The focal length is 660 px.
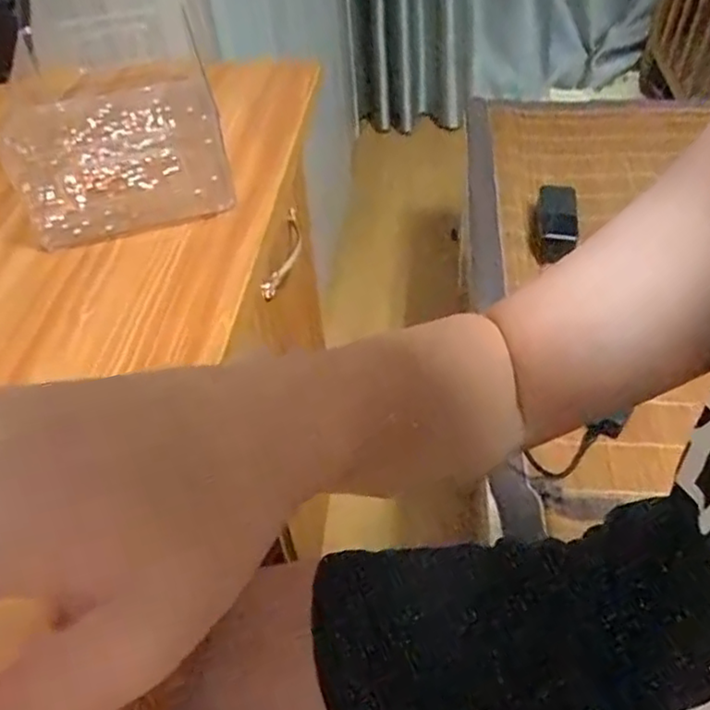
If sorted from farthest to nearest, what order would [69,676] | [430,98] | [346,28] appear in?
[430,98], [346,28], [69,676]

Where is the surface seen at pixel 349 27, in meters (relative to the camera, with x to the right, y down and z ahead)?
(-0.011, -0.738, 1.495)

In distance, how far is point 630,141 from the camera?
113.3 cm

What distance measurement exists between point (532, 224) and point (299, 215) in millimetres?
432

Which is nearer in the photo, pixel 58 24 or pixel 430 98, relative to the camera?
pixel 58 24

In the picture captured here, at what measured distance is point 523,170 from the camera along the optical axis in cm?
103.5

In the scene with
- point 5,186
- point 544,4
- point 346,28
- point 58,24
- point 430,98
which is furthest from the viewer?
point 430,98

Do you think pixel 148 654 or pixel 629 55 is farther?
pixel 629 55

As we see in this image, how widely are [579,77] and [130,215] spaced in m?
1.805

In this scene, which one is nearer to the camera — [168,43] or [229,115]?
[229,115]

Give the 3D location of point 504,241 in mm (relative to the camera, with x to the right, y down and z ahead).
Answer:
(216, -164, 961)

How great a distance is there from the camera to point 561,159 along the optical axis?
1.074 metres

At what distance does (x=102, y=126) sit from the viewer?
62.8 centimetres

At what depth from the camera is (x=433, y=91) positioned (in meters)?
2.045

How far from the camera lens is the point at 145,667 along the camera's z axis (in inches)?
5.75

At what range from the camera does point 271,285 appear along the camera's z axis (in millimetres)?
623

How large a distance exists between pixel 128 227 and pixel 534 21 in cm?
164.2

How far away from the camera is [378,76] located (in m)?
1.798

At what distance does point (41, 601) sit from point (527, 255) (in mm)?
893

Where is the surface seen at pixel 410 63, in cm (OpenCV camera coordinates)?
(15.8, -82.1, 186.9)

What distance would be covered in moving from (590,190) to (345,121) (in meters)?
0.850

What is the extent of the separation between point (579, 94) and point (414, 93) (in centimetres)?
46.7

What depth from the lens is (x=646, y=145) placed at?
44.68 inches
